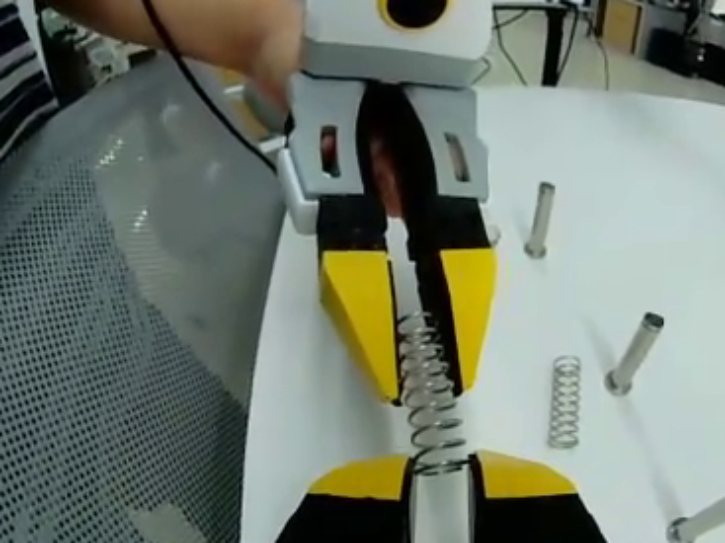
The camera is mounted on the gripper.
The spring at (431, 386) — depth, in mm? The depth is 123 millimetres.
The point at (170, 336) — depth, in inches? 10 inches.
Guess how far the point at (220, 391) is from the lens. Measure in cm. It's roughly 26 centimetres from the lens.
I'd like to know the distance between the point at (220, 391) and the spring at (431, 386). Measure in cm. 18 centimetres or so.
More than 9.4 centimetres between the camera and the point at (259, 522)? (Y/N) Y.
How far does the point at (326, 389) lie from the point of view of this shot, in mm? The depth is 226 millimetres.
